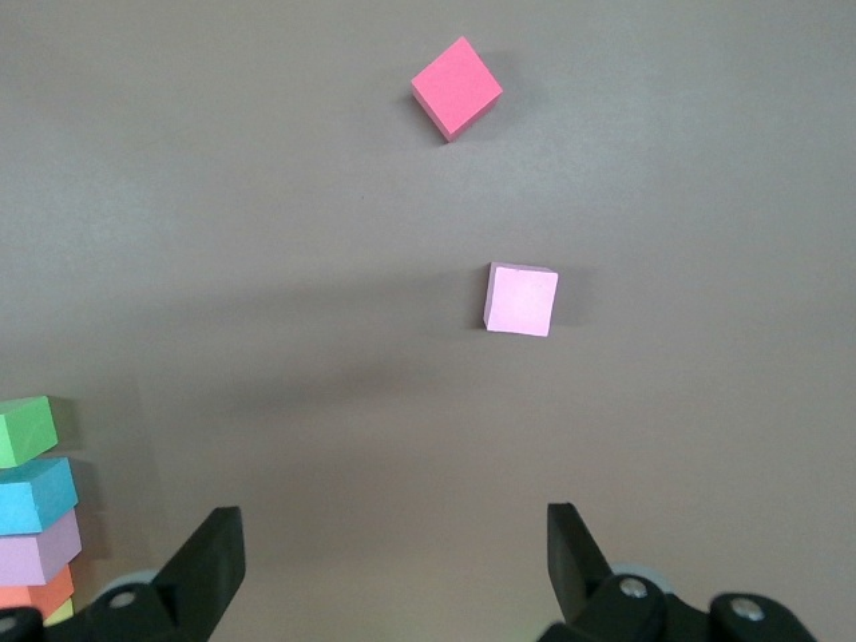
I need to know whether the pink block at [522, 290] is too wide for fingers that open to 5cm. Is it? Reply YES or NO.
YES

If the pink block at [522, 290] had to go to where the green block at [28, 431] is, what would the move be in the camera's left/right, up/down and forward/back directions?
Left: 52cm, then down: 15cm, then forward: 6cm

